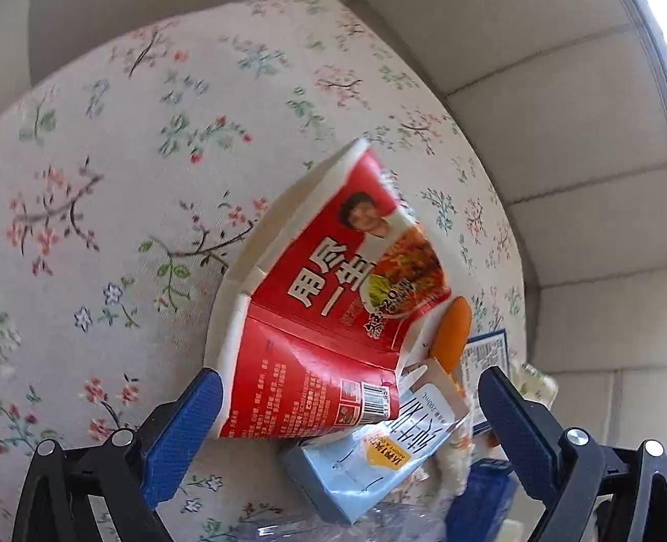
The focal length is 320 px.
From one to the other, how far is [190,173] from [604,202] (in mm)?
1056

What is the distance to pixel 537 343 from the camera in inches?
35.89

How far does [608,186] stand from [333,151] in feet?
3.081

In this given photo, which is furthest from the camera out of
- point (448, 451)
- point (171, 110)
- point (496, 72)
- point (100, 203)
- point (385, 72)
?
point (496, 72)

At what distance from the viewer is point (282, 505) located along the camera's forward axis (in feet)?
0.445

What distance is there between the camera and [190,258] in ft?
0.438

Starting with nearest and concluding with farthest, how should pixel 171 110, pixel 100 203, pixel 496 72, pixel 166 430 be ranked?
pixel 166 430 → pixel 100 203 → pixel 171 110 → pixel 496 72

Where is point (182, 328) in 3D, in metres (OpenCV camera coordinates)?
(-0.066, 0.024, 0.126)

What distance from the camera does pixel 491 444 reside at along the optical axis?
285 mm

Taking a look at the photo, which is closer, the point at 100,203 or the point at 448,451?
the point at 100,203

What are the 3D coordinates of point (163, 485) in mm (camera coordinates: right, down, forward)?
(-44, 53, 58)

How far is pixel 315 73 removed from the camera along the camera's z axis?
0.633 ft

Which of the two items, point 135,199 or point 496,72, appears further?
point 496,72

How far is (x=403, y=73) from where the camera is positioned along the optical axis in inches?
10.33

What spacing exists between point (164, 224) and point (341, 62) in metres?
0.187

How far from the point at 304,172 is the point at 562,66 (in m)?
0.808

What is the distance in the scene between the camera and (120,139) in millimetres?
115

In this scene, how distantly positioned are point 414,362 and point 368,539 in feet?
0.461

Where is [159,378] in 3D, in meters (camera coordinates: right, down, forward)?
(-0.075, 0.045, 0.115)

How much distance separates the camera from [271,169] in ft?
0.540

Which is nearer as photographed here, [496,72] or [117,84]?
[117,84]

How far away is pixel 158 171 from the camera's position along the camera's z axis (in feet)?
0.417

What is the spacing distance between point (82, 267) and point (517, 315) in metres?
0.434
